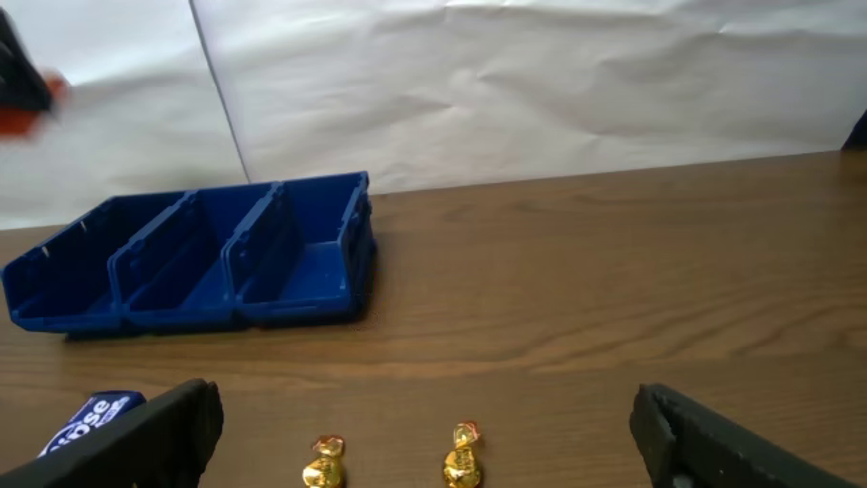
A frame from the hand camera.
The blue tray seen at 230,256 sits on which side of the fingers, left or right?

left

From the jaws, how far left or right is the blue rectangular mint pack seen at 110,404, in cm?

left: 22.5cm

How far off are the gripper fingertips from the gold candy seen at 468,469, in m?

0.180m

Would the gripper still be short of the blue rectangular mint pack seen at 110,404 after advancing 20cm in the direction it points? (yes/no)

no

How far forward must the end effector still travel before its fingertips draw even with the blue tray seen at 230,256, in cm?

24.2cm

